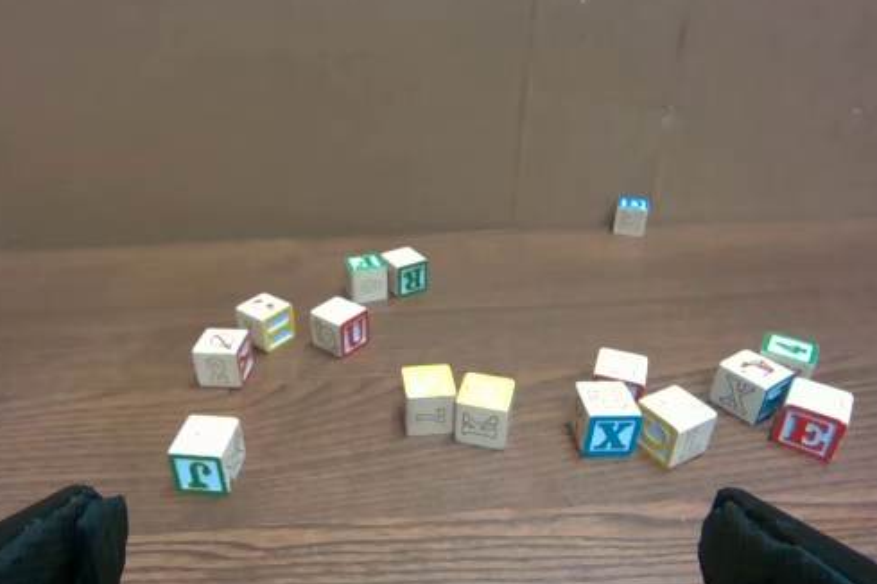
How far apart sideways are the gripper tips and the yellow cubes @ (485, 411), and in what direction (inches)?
2 in to the right.
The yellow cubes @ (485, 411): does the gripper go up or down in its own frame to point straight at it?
Down.
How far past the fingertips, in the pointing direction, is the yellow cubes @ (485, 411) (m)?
Roughly 0.20 m.
